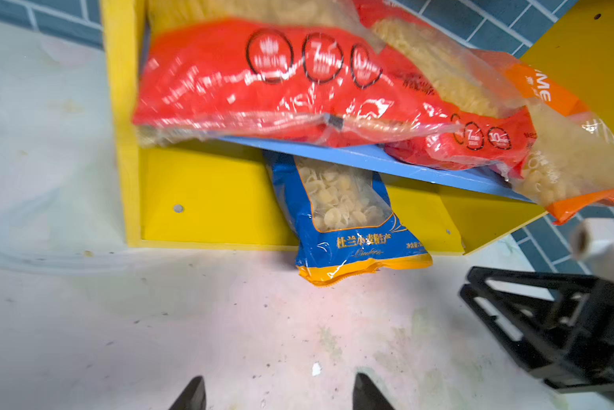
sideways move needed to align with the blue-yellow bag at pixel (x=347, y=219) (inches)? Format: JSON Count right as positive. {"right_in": 3.1}
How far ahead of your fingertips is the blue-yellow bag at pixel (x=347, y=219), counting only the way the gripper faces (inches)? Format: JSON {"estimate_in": 8.0}
